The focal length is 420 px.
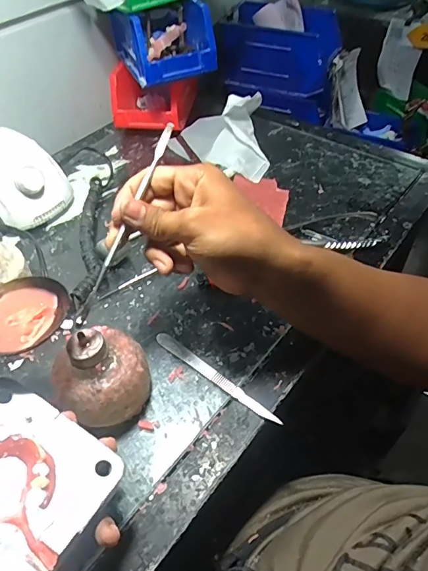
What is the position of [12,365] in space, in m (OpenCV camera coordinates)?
(-0.186, 0.074, 0.389)

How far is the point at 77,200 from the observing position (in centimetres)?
54.8

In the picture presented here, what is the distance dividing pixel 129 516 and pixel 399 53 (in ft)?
3.153

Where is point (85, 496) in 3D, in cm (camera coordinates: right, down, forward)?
(-7.7, 12.7, 25.4)

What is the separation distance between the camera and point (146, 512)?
0.307 metres

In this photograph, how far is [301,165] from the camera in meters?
0.578

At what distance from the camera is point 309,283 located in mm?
318

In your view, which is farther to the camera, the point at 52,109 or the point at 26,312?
the point at 52,109

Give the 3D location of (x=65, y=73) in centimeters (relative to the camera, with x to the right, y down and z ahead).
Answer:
(-22.1, -31.5, 62.9)

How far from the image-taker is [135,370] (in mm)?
333

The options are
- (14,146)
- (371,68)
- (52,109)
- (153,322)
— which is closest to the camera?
(153,322)

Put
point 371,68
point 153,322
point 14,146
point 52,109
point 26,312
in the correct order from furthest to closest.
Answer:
point 371,68 → point 52,109 → point 14,146 → point 153,322 → point 26,312

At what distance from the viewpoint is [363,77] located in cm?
94.7

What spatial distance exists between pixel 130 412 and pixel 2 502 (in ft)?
0.399

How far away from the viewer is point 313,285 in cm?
31.9

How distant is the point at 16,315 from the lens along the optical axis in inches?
12.01

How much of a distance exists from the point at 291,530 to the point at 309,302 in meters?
0.179

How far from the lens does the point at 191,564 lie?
1.133 feet

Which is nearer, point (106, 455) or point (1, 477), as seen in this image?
point (1, 477)

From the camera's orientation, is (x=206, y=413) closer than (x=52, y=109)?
Yes

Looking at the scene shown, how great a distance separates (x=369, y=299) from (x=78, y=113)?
55.6 centimetres

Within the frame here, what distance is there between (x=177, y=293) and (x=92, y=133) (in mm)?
380

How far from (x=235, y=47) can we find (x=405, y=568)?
831 mm
